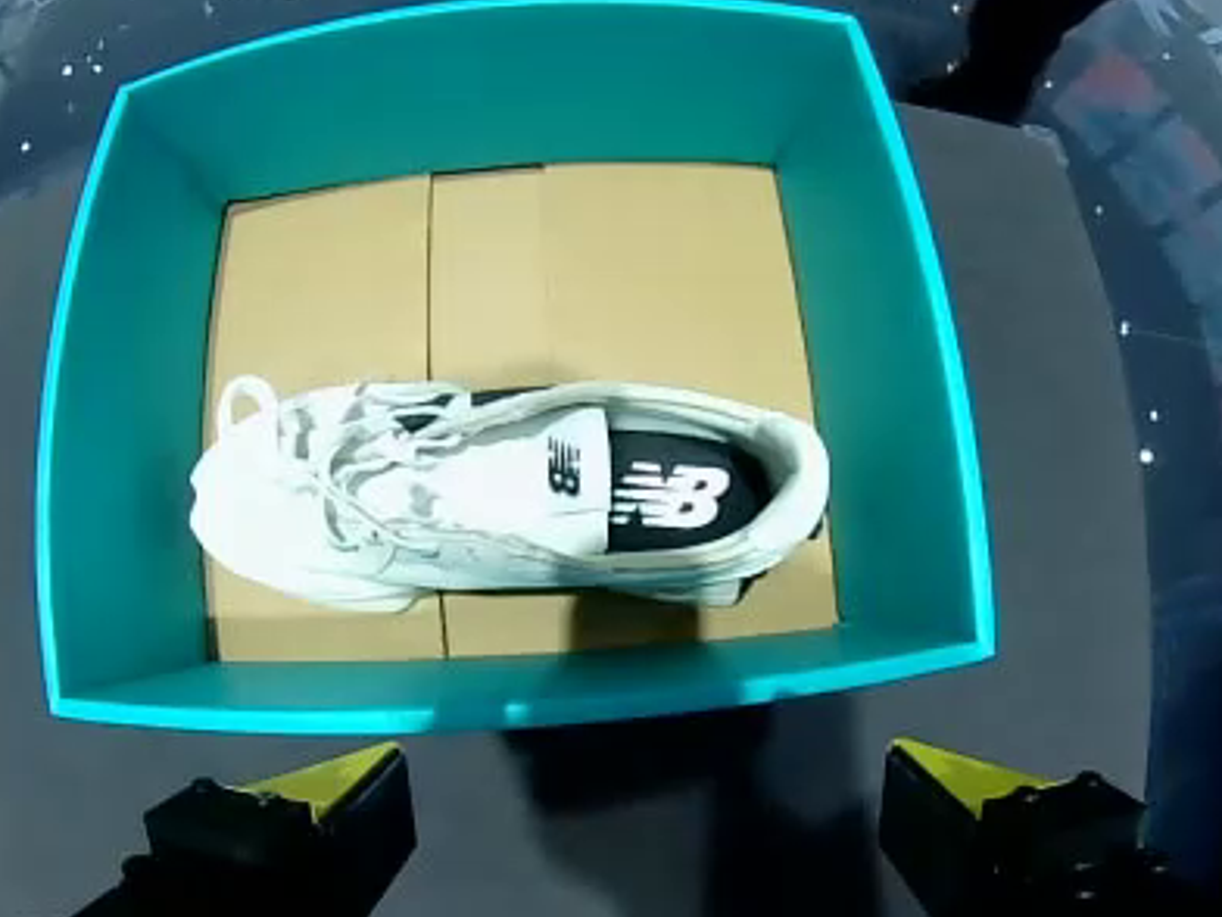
The camera is separated from the white shoe at x=506, y=485 by 9.5 inches.
Width-wise, the white shoe at x=506, y=485 comes in at 2.9 inches.
